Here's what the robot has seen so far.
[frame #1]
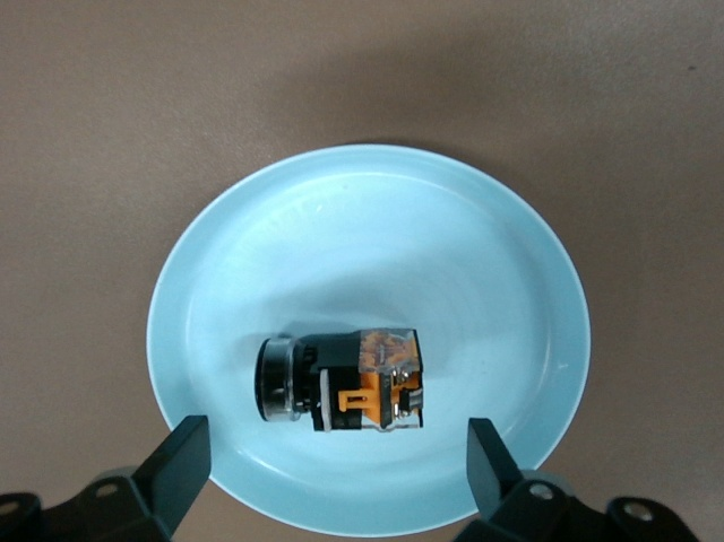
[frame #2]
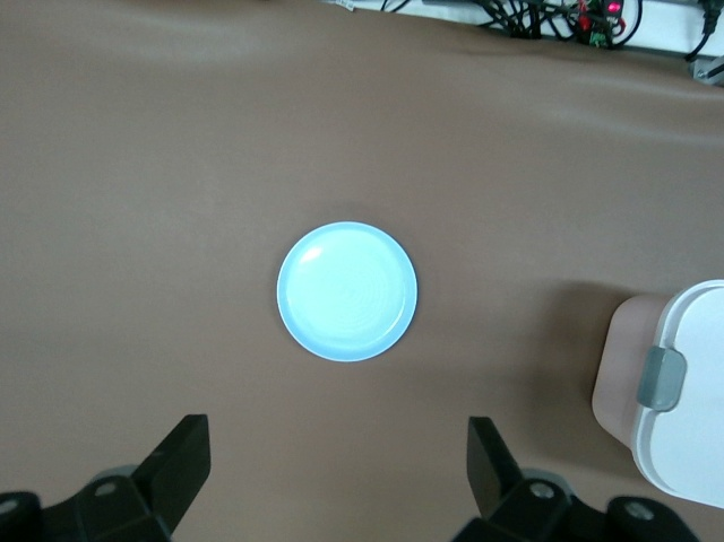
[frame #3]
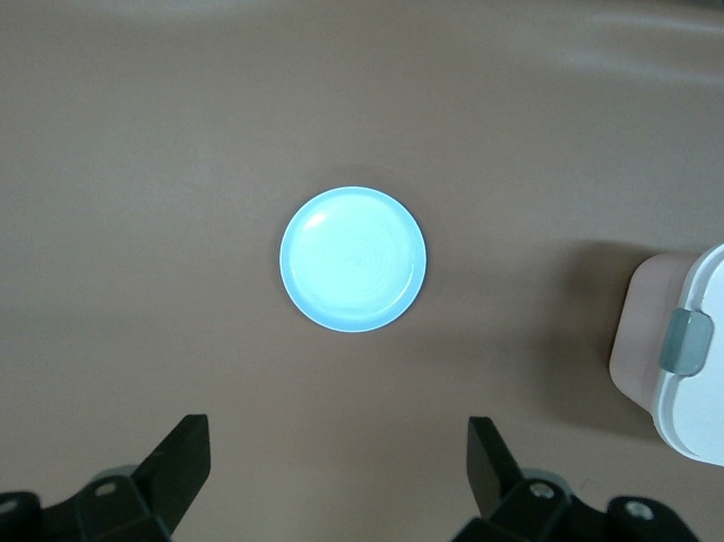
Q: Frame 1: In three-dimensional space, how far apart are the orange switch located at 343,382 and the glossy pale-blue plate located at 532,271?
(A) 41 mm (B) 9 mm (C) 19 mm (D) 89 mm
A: (D) 89 mm
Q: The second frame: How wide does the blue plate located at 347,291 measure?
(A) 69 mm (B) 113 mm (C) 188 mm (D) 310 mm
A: (C) 188 mm
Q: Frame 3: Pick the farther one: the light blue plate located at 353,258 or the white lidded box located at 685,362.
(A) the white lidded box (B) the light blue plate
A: (B) the light blue plate
